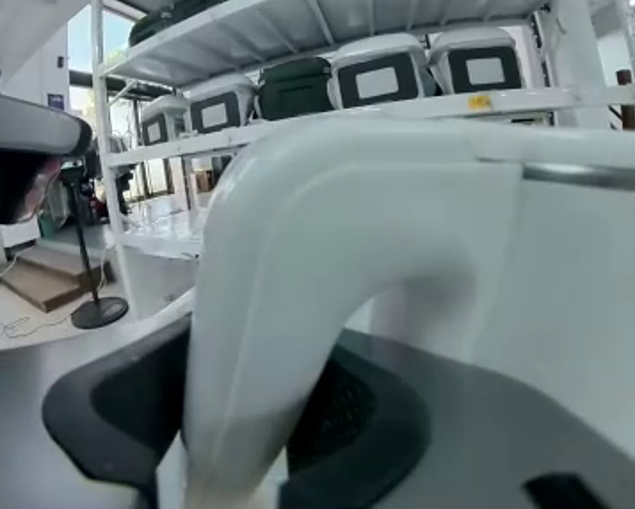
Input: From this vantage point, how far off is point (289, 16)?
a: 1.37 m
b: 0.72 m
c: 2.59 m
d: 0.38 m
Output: b: 0.72 m
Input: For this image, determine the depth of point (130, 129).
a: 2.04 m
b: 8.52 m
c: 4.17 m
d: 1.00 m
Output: c: 4.17 m
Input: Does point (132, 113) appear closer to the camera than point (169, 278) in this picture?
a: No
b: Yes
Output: a: No
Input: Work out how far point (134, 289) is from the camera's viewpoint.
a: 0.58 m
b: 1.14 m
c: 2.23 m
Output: b: 1.14 m
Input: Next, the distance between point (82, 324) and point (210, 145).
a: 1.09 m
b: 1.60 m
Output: b: 1.60 m
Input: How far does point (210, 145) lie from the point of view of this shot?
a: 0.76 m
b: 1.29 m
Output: a: 0.76 m
